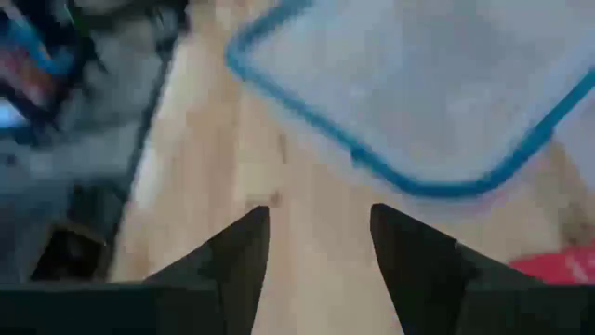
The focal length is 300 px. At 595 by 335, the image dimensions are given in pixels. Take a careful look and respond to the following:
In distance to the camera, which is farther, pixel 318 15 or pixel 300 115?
pixel 318 15

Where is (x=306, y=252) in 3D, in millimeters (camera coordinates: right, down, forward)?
(6, 52, 187)

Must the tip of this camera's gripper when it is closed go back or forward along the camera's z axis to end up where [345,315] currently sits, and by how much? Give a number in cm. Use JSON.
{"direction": "forward", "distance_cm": 4.9}

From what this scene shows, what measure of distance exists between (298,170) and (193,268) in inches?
6.70

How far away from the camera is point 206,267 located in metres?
0.061

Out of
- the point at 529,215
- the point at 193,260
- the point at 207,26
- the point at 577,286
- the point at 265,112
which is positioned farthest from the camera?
the point at 207,26

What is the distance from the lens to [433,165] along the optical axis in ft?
0.627

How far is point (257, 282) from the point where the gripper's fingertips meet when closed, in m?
0.036

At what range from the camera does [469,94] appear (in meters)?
0.212

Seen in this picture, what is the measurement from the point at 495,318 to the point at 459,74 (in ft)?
0.717

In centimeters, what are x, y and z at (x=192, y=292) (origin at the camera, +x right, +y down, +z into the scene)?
(-1.5, 1.8, 4.3)

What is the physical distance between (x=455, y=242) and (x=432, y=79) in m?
0.192

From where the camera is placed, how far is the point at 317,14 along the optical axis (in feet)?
1.174

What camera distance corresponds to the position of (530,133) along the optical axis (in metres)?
0.179

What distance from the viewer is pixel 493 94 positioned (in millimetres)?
205

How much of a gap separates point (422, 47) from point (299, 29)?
0.153m

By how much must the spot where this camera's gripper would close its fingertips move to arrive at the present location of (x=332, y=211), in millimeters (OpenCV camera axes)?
(12, 10, 89)

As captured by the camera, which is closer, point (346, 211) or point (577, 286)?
point (577, 286)

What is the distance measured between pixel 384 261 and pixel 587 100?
18.1 cm

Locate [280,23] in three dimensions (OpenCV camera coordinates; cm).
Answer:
(-2.1, -18.2, 37.7)

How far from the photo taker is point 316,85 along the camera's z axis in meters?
0.281

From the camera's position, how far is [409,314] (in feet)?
0.265

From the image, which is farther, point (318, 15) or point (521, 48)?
point (318, 15)

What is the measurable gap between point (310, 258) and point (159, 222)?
0.460ft

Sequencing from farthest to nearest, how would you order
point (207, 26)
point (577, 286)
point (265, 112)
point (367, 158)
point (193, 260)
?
point (207, 26)
point (265, 112)
point (367, 158)
point (193, 260)
point (577, 286)

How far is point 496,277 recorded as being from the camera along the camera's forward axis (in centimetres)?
5.9

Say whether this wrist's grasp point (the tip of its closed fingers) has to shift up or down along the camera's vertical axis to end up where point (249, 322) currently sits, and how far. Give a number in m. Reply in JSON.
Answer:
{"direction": "down", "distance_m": 0.021}
